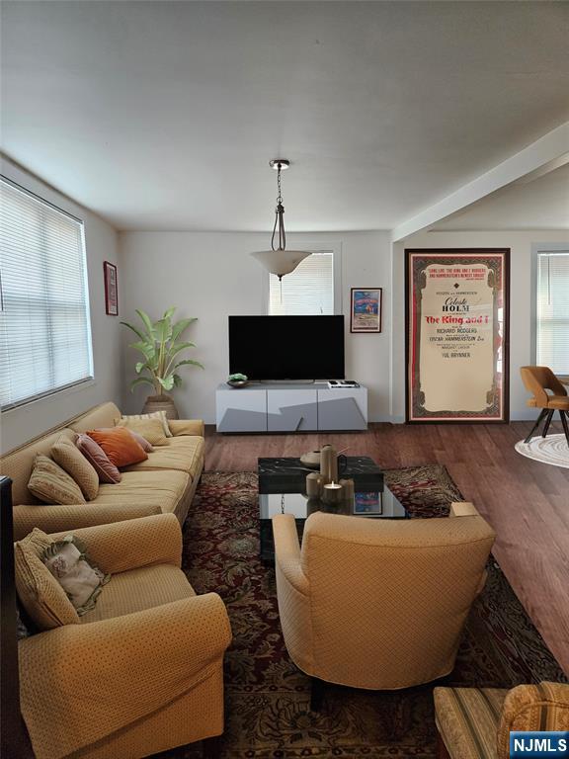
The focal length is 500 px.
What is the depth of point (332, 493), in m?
2.900
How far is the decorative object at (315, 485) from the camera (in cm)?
307.5
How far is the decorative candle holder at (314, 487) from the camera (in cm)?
307.5
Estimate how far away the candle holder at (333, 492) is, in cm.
295.3
